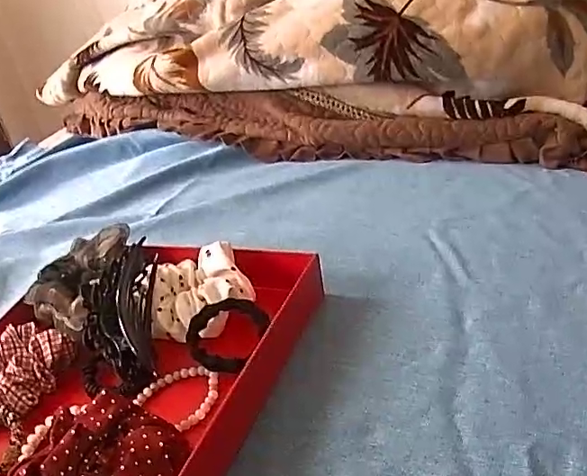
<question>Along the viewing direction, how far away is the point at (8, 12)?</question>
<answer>Seen from the camera, the point at (8, 12) lies at a depth of 115.0cm.</answer>
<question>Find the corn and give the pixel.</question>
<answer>I can't spot any corn.</answer>
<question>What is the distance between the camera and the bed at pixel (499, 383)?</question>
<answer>Relative to the camera, the bed at pixel (499, 383) sits at a depth of 30.3cm.</answer>
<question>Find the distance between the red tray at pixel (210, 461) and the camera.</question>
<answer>The red tray at pixel (210, 461) lies at roughly 26.3cm from the camera.</answer>
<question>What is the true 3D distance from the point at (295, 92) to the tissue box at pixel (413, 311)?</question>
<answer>I can't answer that: there isn't a tissue box in the photo.</answer>
